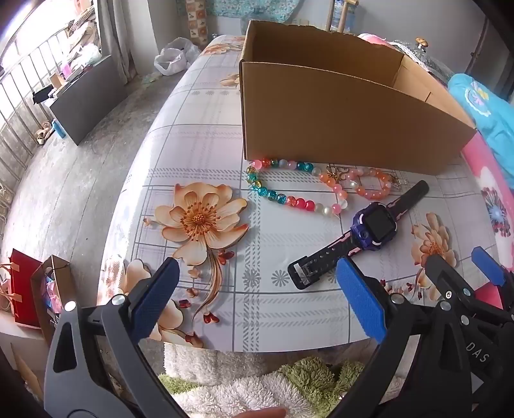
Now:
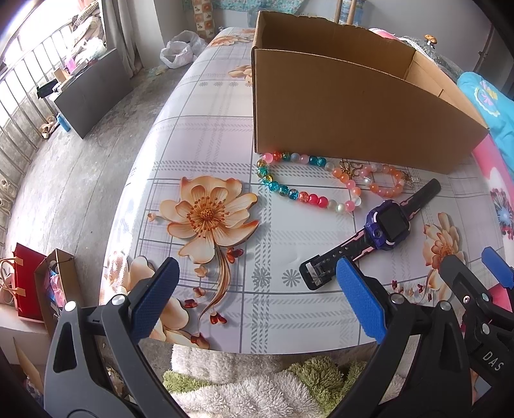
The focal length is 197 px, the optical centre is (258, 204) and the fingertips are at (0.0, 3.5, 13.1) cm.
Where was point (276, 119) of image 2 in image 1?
[263, 129]
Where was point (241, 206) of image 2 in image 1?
[232, 211]
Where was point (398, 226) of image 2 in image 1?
[384, 227]
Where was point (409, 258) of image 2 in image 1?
[397, 258]
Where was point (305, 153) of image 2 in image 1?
[292, 159]
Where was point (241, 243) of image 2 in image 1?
[231, 246]
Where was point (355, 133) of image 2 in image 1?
[339, 140]
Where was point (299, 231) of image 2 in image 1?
[288, 233]
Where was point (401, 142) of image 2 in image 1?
[386, 147]
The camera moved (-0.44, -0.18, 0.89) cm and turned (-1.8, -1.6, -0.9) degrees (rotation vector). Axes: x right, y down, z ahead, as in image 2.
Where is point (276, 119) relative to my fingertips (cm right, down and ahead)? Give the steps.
In image 1: (263, 129)
Lens distortion: small
With the camera's turn undone = (263, 129) rotated by (1.8, 1.6, 0.9) degrees = (270, 122)
Parallax in x = 270 - 276 = -6 px, too small to triangulate
Estimated depth ≈ 15.5 cm
Right of the camera ≈ 1.5 cm
Down from the camera ≈ -7.2 cm
Offset = (right, down, depth) - fingertips = (1.5, -7.2, 15.5) - (0.0, 3.5, 13.1) = (1.5, -10.7, 2.4) cm
Between the fingers? no
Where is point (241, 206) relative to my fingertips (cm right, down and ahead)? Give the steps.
In image 1: (232, 211)
Lens distortion: small
With the camera's turn undone = (232, 211) rotated by (1.8, 1.6, 0.9) degrees = (238, 204)
Parallax in x = 238 - 241 = -3 px, too small to triangulate
Estimated depth ≈ 17.4 cm
Right of the camera = (x - centre x) · depth / focal length = (241 - 258) · 17.4 / 197 = -1.5 cm
Down from the camera = (y - centre y) · depth / focal length = (206 - 204) · 17.4 / 197 = 0.2 cm
Offset = (right, down, depth) - fingertips = (-1.5, 0.2, 17.4) - (0.0, 3.5, 13.1) = (-1.5, -3.3, 4.3) cm
Between the fingers? no
